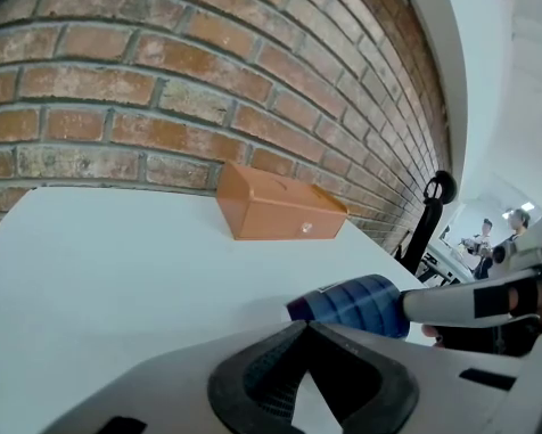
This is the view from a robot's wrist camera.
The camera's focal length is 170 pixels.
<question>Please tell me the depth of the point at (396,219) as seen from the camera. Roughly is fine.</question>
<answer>Approximately 0.94 metres.</answer>
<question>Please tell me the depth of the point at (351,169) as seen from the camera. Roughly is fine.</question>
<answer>Approximately 0.49 metres.</answer>
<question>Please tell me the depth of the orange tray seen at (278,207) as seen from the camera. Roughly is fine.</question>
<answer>Approximately 0.25 metres.</answer>
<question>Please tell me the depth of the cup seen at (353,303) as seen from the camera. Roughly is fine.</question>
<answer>Approximately 0.11 metres.</answer>
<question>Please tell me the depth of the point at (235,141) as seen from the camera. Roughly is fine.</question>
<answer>Approximately 0.31 metres.</answer>
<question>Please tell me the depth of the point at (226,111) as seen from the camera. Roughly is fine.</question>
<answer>Approximately 0.28 metres.</answer>
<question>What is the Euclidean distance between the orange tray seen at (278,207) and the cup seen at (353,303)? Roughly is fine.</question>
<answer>Approximately 0.17 metres.</answer>
